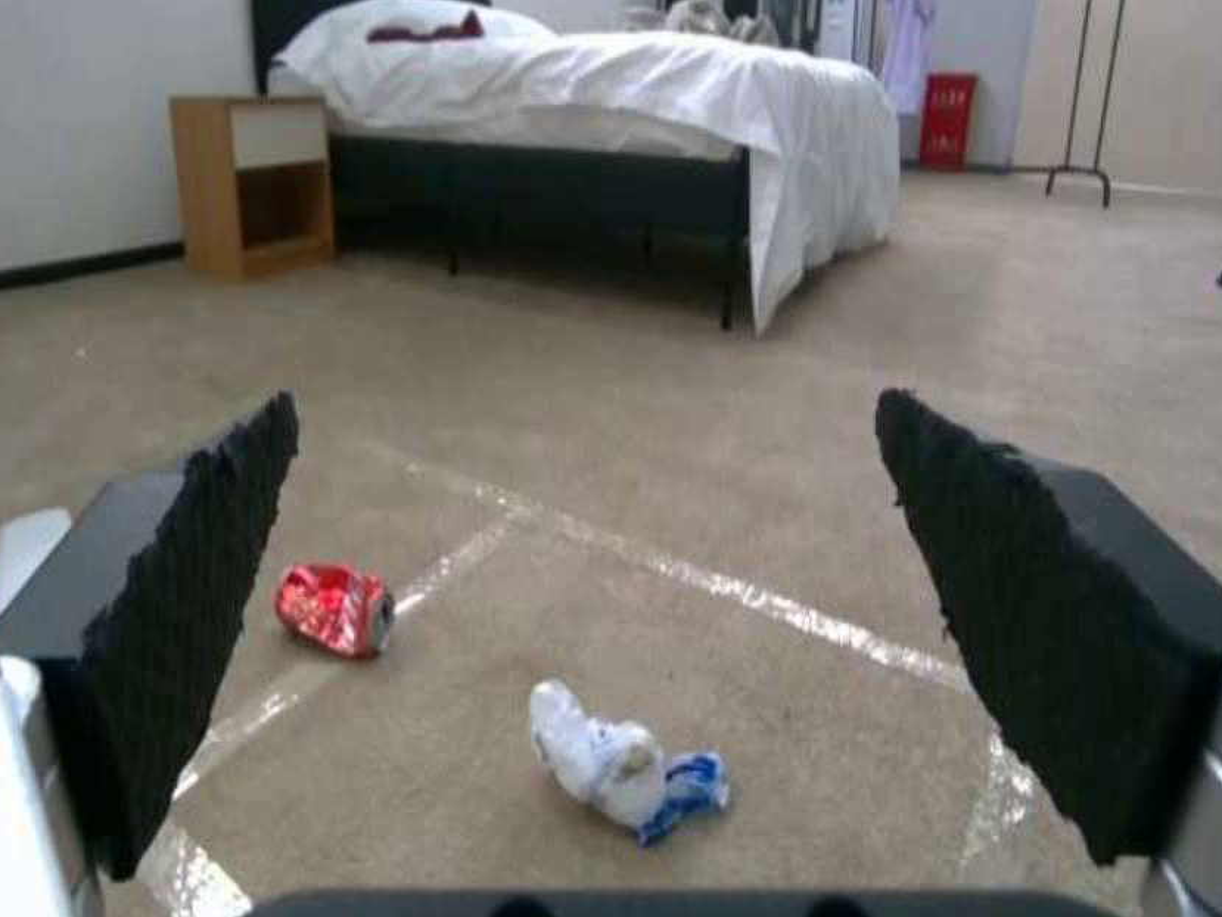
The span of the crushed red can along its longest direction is 5.6 in.
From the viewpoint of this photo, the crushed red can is 32.4 in away.
